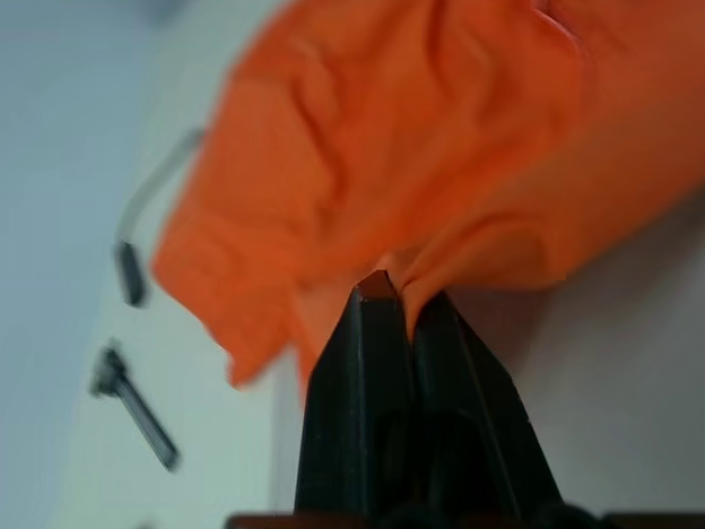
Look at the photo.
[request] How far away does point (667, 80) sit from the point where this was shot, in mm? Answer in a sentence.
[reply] The z-distance from the camera to point (667, 80) is 155 millimeters.
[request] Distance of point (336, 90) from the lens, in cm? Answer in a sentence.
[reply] Seen from the camera, point (336, 90) lies at a depth of 26.3 centimeters.
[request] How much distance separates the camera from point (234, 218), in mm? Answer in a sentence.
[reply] Looking through the camera, point (234, 218) is about 299 millimeters away.
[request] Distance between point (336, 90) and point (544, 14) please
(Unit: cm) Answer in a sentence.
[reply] The straight-line distance between point (336, 90) and point (544, 14) is 11.6 centimeters.
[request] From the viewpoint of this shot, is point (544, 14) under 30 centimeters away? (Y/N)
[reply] Y
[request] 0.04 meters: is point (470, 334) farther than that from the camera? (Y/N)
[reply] Y
